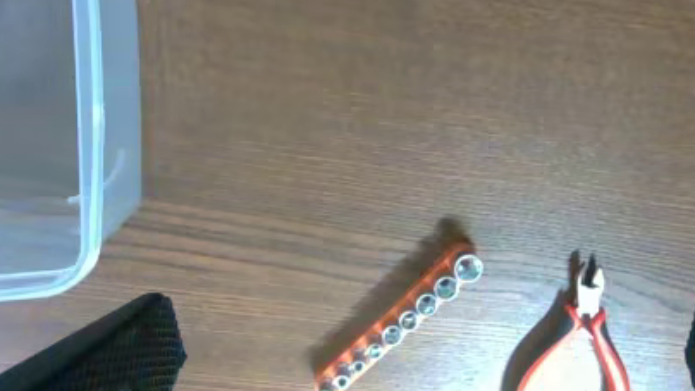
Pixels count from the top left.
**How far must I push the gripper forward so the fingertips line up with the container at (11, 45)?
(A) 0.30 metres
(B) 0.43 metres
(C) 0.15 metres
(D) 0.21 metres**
D

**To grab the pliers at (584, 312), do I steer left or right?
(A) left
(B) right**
B

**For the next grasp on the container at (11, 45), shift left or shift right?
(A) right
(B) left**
B

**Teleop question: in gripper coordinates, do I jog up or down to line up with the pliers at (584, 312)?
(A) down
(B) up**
A

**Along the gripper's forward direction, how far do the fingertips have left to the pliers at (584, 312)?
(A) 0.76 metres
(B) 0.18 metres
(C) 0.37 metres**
B

